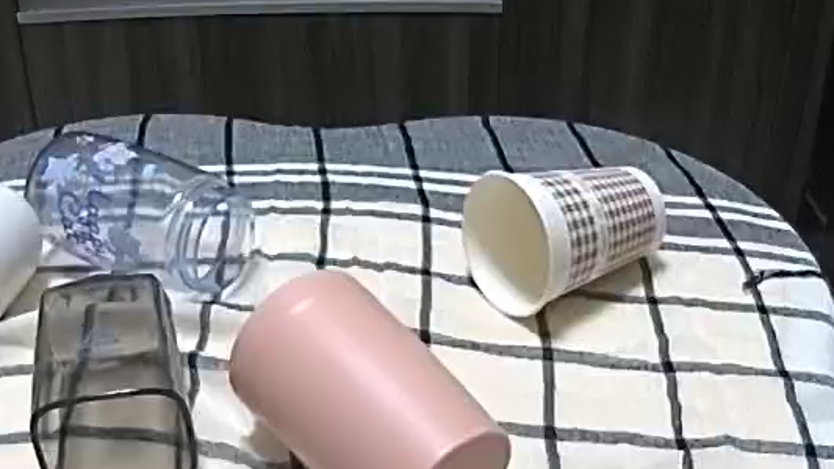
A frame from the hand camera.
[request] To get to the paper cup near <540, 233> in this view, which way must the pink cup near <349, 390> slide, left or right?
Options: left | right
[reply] right
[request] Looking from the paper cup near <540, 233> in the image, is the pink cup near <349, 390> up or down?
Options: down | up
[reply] down
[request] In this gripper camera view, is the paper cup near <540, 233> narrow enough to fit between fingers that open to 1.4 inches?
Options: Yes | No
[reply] No
